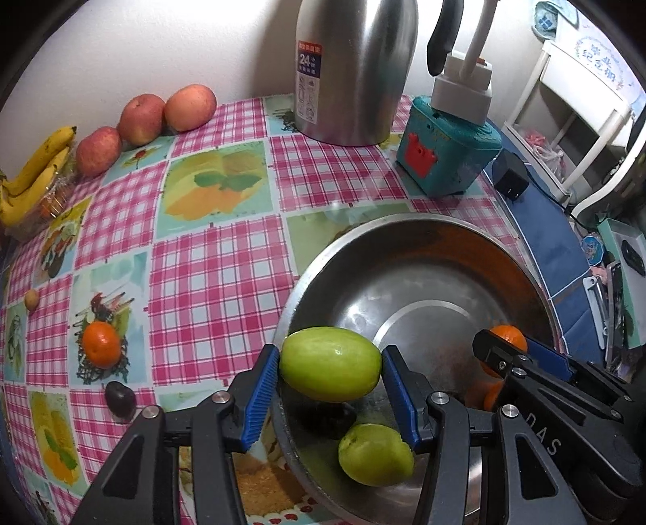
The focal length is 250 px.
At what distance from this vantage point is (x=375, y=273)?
182mm

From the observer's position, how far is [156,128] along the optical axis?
232mm

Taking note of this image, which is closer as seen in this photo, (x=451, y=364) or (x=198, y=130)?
(x=451, y=364)

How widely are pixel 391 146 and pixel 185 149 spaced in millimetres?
253

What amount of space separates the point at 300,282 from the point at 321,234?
67mm

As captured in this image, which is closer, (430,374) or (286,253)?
(430,374)

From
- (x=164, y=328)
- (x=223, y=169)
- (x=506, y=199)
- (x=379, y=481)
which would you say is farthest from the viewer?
(x=506, y=199)

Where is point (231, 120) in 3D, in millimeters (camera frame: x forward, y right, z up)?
(265, -130, 222)

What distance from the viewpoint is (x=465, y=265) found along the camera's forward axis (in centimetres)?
19.0

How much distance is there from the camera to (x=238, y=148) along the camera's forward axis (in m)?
0.237

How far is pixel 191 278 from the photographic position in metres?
0.175

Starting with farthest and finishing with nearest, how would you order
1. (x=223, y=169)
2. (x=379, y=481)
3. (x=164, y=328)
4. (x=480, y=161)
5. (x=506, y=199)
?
(x=506, y=199), (x=223, y=169), (x=480, y=161), (x=164, y=328), (x=379, y=481)

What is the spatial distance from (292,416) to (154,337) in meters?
0.122

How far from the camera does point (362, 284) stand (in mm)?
179

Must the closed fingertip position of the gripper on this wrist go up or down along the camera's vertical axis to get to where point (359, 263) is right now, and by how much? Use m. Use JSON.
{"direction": "up", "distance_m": 0.049}

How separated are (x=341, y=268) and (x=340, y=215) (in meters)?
0.067

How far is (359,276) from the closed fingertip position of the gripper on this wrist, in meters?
0.065

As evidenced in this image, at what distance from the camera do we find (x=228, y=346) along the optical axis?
15.9cm

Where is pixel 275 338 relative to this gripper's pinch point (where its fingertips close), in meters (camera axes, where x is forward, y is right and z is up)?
(0.003, -0.028, 0.005)

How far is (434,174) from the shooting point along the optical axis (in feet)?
0.663

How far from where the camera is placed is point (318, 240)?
0.197 metres

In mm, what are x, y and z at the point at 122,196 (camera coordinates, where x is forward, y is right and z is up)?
(200, -237, 101)

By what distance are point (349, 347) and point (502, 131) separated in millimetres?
559

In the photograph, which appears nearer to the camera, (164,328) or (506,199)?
(164,328)

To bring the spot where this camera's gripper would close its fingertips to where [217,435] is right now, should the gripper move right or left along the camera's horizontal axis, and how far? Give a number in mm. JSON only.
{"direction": "left", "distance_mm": 31}

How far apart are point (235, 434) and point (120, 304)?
0.604 feet

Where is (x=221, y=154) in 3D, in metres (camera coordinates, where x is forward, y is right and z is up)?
(0.230, -0.117, 0.143)
